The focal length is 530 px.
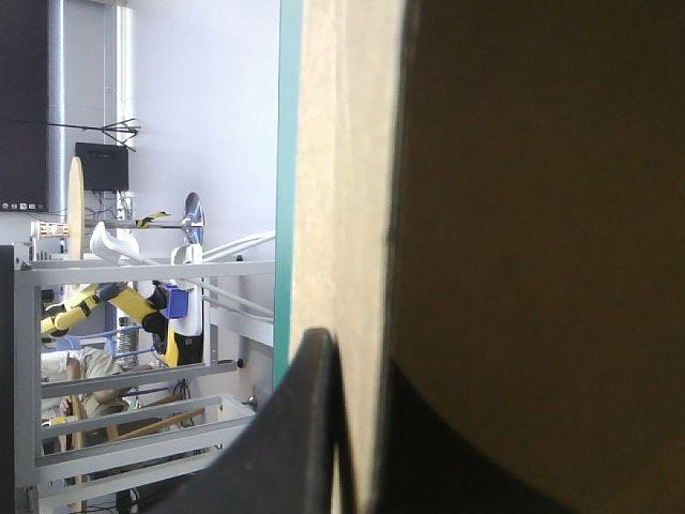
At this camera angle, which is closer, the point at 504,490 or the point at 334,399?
the point at 504,490

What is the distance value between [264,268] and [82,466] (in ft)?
2.291

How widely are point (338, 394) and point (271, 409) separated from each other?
0.018 m

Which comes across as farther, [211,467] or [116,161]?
[116,161]

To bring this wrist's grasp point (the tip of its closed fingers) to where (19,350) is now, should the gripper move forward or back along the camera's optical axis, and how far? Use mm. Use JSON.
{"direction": "forward", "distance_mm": 970}

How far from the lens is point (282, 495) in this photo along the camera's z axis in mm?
61

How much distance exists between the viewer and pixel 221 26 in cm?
246.7

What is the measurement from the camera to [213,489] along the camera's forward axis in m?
0.063

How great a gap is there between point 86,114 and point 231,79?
91.89 inches

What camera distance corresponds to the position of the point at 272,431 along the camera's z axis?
0.078m

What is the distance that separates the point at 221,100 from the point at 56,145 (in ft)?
7.642

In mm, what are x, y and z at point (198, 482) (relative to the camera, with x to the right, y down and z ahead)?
(-17, 31, 65)

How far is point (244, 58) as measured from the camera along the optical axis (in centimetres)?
225.5

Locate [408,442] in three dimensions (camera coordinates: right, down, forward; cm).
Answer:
(1.0, 2.9, 7.4)

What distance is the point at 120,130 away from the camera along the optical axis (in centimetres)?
385.7

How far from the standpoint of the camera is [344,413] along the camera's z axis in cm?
9.4

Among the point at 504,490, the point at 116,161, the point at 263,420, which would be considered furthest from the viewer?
the point at 116,161

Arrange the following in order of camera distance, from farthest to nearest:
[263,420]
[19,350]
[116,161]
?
[116,161]
[19,350]
[263,420]

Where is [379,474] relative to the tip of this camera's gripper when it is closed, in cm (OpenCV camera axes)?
(0.4, -0.1, -5.3)

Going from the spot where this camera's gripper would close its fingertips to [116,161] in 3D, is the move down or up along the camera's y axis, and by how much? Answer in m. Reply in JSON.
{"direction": "up", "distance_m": 0.522}

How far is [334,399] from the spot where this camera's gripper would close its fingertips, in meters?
0.026

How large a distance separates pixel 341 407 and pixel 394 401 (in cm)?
1.3

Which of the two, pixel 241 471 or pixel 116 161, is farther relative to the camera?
pixel 116 161

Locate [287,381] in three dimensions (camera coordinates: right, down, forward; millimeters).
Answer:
(-9, 26, 93)

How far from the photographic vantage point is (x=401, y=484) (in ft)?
0.206

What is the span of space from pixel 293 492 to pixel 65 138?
15.224ft

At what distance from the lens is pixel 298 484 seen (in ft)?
0.208
